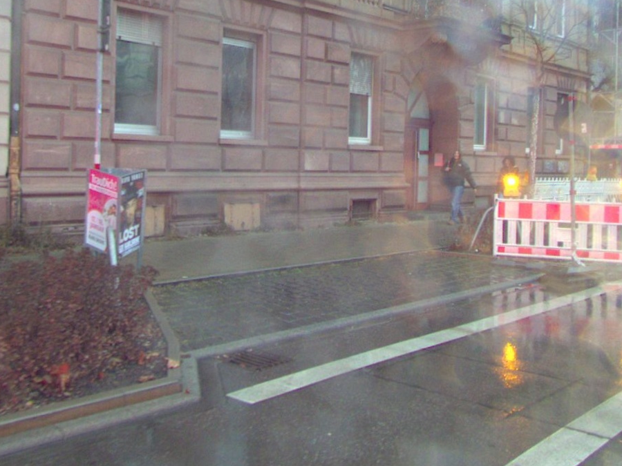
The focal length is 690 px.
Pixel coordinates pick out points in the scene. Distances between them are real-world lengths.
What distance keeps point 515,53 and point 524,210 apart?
9.43 meters

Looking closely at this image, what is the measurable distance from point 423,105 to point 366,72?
3.35m

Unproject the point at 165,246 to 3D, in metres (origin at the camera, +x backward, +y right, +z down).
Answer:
(-10.20, -2.19, 0.20)

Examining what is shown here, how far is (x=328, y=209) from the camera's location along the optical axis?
14276mm

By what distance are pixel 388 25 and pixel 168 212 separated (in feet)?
23.4

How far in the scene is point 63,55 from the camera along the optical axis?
30.8 ft

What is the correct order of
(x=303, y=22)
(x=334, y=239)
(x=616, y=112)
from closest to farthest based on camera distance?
(x=334, y=239)
(x=303, y=22)
(x=616, y=112)

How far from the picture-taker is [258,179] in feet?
41.7

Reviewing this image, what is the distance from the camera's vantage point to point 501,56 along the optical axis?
19.6m

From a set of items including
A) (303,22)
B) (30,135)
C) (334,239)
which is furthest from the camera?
(303,22)

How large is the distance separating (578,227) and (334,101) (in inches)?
208

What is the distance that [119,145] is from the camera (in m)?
10.3

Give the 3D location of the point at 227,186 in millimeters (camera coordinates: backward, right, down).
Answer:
(-12059, -1467, -775)

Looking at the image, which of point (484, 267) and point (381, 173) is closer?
point (484, 267)

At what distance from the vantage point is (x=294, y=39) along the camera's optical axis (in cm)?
1317

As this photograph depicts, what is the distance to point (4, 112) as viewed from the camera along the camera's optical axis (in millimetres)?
8828

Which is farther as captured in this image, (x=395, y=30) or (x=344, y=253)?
(x=395, y=30)

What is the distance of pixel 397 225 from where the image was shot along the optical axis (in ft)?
48.5

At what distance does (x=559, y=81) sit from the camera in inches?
891

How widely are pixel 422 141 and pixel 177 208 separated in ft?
28.9

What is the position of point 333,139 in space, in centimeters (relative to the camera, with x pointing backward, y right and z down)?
(-1424, 45, -184)

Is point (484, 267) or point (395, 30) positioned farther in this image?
point (395, 30)

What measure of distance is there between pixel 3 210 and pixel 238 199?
14.9 ft
